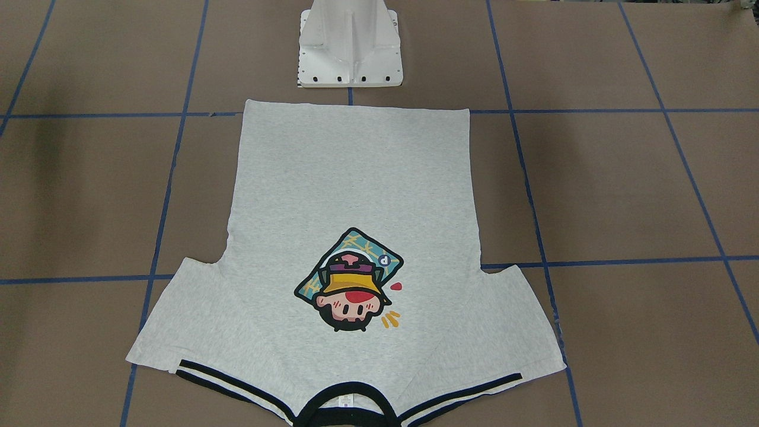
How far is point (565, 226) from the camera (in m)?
0.902
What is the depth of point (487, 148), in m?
0.975
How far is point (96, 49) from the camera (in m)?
1.058
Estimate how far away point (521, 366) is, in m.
0.761
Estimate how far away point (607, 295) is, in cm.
83.9
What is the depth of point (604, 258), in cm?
87.2
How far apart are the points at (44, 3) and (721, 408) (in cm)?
181.7
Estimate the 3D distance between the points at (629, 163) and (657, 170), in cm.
6.8
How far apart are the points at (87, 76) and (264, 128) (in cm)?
47.5
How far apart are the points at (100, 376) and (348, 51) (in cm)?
84.2
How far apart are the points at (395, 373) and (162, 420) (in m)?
0.411
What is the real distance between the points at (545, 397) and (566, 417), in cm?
4.5
